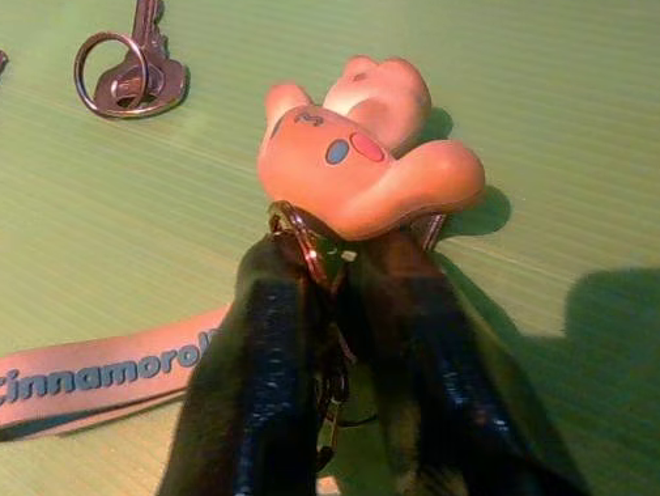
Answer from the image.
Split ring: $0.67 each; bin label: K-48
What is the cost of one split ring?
One split ring costs $0.67.

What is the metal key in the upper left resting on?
A green surface

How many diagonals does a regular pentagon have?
A regular pentagon has five diagonals.

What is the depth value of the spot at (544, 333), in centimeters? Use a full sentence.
Looking through the camera, the spot at (544, 333) is about 9.9 centimeters away.

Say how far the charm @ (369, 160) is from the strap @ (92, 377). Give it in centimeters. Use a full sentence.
Going straight from the charm @ (369, 160) to the strap @ (92, 377) covers 7.0 centimeters.

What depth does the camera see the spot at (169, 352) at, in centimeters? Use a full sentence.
Seen from the camera, the spot at (169, 352) lies at a depth of 10.8 centimeters.

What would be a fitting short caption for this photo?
Gripper holding a Cinnamoroll keychain

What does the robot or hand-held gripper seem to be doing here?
It seems to be picking up or moving a cartoon character keychain.

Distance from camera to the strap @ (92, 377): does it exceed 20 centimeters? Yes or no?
No.

